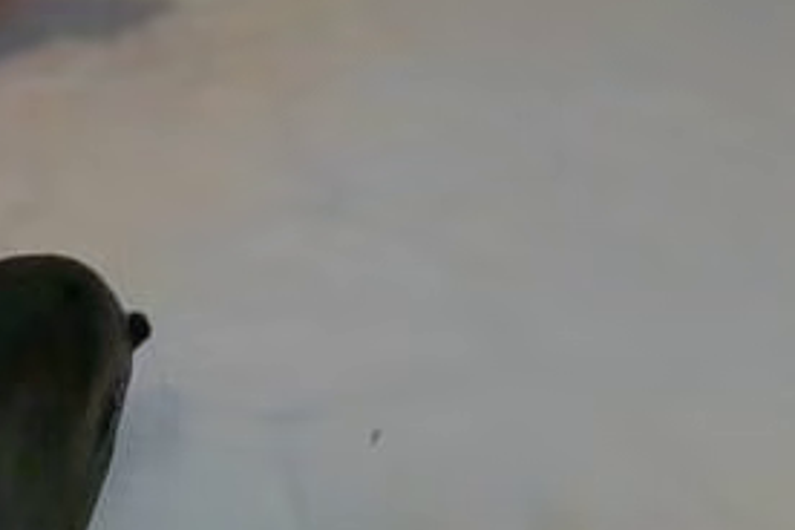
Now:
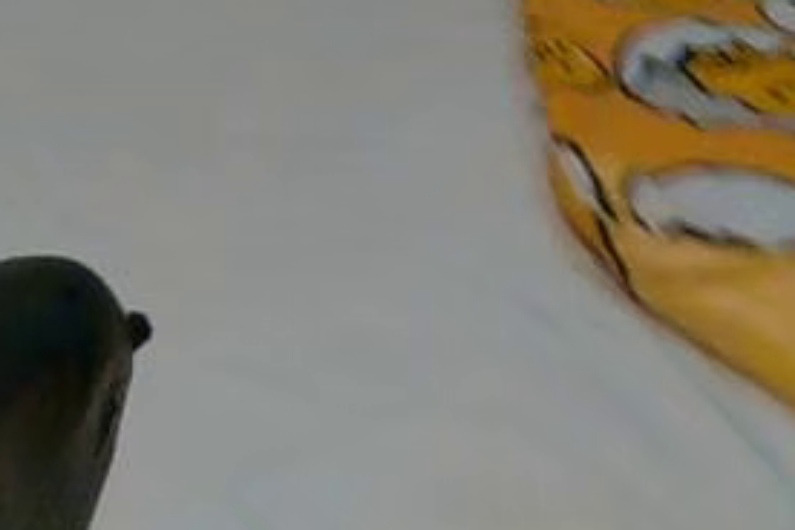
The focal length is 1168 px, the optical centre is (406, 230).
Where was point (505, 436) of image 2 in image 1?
out of view
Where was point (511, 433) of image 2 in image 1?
out of view
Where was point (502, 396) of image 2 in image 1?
out of view
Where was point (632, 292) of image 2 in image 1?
out of view
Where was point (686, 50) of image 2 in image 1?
out of view
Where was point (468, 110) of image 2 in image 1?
out of view
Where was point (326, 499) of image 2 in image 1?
out of view
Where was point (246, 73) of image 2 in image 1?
out of view
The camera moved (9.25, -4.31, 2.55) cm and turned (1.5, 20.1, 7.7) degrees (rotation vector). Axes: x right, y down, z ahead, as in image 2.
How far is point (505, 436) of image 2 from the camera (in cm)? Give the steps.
Match in image 1: out of view, so can't triangulate
Depth by eye ~ 42.2 cm
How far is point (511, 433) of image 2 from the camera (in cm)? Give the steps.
Match in image 1: out of view, so can't triangulate
Depth by eye ~ 42.4 cm
